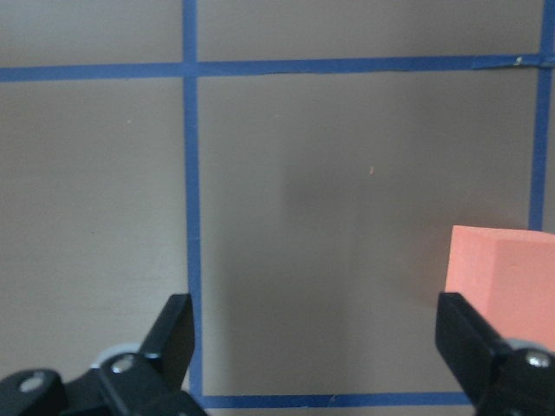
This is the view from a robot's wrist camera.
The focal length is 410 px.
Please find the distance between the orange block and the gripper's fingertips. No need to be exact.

About 5 inches.

